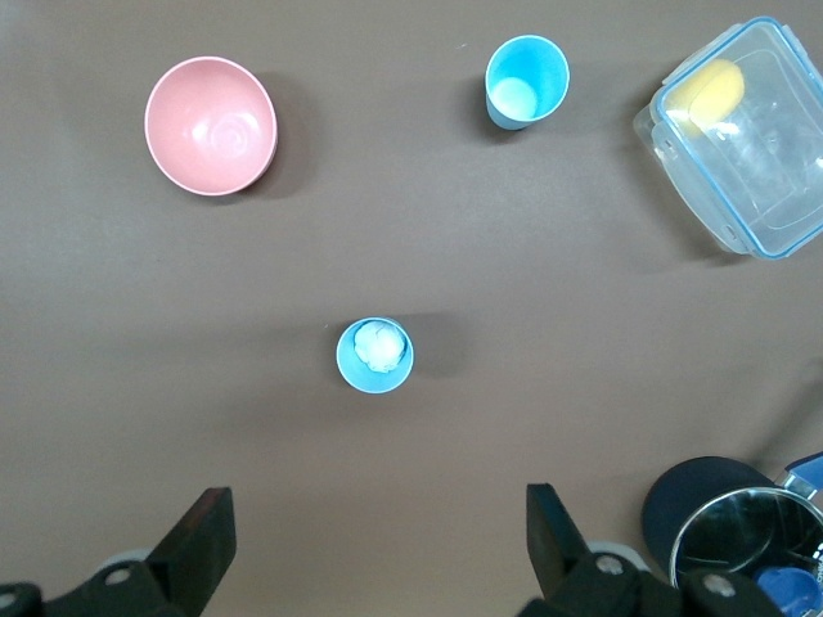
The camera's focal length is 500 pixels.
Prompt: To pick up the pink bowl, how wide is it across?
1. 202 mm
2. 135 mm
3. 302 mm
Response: 2

